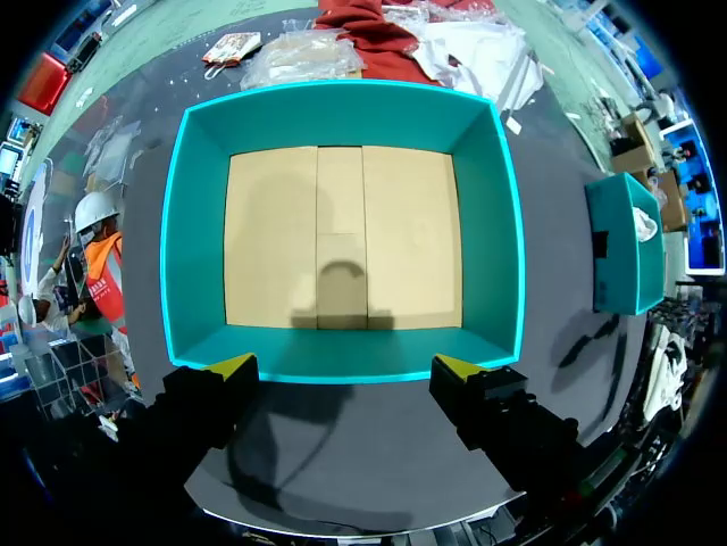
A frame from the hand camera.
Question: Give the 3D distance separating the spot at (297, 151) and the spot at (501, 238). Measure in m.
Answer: Roughly 0.301m in a straight line.

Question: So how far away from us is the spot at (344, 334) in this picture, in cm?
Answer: I'd say 30.6cm.

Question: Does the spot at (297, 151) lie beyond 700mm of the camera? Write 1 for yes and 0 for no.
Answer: 0

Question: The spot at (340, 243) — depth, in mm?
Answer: 327mm from the camera.

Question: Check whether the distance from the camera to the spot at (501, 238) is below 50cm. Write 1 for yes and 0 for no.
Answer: 1

